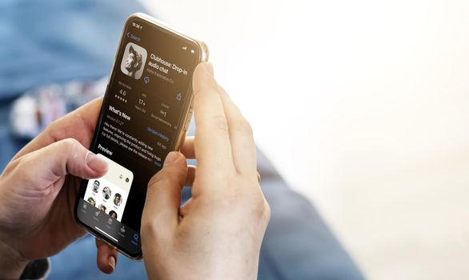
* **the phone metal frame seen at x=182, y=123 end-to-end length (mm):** 137
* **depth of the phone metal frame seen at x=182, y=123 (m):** 0.523
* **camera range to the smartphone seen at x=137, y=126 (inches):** 21.4
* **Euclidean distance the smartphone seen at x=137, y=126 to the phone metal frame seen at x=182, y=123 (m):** 0.037
